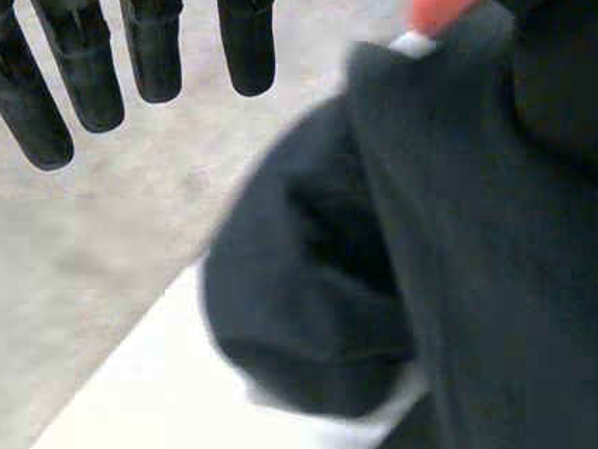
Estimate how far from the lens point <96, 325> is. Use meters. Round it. 0.64
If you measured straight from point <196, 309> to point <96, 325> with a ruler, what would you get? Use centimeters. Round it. 16
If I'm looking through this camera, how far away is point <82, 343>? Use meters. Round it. 0.62
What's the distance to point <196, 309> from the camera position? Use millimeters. 562
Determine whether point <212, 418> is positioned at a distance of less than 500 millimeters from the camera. Yep
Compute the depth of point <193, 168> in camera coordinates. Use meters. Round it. 0.74
